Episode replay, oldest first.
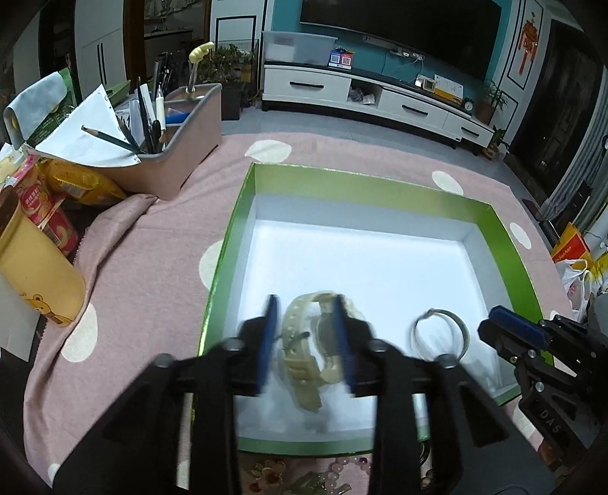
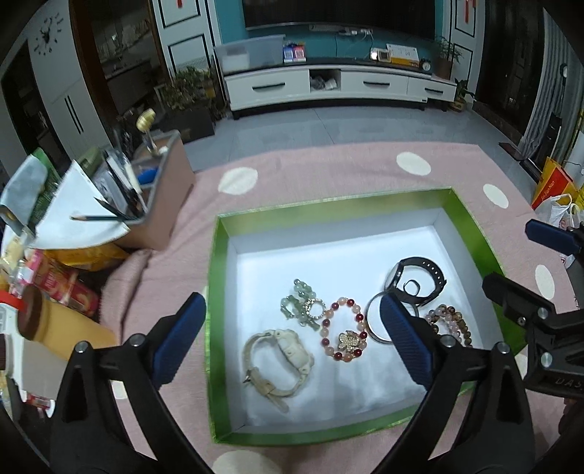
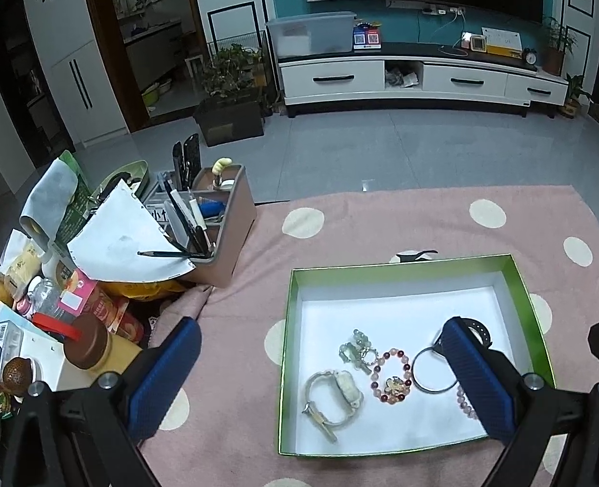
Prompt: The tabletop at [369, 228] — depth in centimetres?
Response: 46.3

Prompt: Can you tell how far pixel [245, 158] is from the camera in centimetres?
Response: 151.3

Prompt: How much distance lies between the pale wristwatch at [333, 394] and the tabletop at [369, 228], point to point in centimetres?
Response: 26.3

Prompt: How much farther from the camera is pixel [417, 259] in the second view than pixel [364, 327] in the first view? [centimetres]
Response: 13.2

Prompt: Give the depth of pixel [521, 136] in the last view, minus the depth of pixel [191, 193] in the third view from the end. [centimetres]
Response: 109.3

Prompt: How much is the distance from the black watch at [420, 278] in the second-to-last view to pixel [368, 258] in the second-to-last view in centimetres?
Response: 7.0

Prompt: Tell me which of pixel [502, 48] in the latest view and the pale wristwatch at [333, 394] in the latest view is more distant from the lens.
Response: pixel [502, 48] in the latest view

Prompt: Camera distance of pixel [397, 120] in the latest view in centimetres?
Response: 157.2

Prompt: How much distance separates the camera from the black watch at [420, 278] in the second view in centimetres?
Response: 23.0

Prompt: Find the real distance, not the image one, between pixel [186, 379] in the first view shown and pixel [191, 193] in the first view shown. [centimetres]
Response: 24.9

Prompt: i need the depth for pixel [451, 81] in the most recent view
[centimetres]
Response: 143.0

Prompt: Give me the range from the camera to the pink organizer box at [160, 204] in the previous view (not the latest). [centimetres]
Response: 27.6

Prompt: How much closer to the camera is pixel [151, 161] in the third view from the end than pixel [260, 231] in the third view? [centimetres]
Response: 28.9

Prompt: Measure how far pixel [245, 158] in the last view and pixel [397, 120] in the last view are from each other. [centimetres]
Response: 90.5

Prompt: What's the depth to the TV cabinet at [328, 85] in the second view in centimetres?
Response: 145.9

